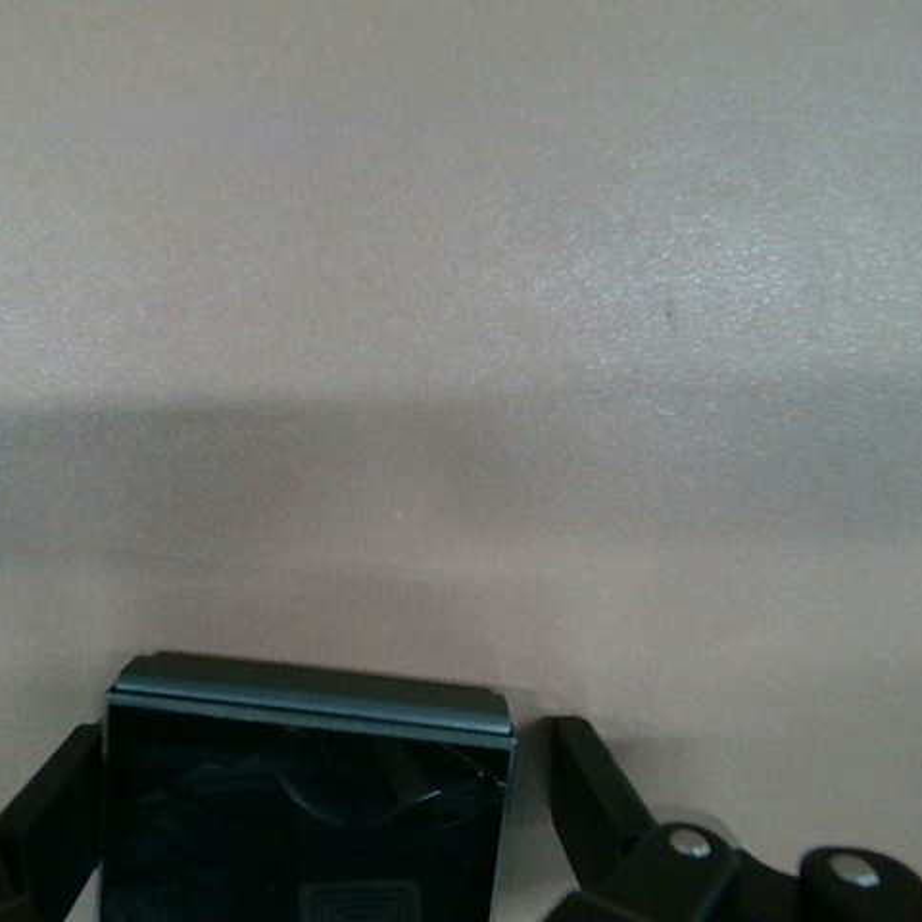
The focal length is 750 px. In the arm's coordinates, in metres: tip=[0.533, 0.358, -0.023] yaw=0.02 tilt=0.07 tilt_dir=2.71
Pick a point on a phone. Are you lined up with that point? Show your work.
Phone: at (306, 809)
Spot straight below the gripper: (337, 734)
Offset right in the picture ~ 0.000 m
Offset up in the picture ~ 0.004 m
Picture right, in the arm's axes = (cos(yaw), sin(yaw)) = (cos(0.02), sin(0.02)) = (1.000, 0.020)
Picture up, in the arm's axes = (-sin(yaw), cos(yaw)) = (-0.020, 1.000)
Move = offset right * picture right + offset up * picture up = 0.000 * (1.000, 0.020) + 0.004 * (-0.020, 1.000) = (0.000, 0.004) m
Goal = tip + move = (0.533, 0.358) + (0.000, 0.004) = (0.533, 0.362) m
Length of the move = sqrt(0.000**2 + 0.004**2) = 0.004 m
Lined up (within 0.02 m)? 0.004 < 0.02, so yes
